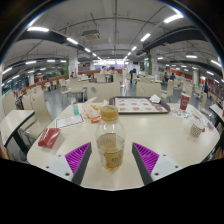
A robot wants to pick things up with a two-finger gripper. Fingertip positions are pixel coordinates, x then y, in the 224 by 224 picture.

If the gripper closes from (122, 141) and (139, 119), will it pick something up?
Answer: No

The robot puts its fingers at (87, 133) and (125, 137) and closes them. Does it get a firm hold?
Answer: No

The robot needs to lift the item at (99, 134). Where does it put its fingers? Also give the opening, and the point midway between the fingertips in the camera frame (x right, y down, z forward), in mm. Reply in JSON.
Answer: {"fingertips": [[92, 127], [128, 126]], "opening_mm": 62, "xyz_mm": [-4, 27, 147]}

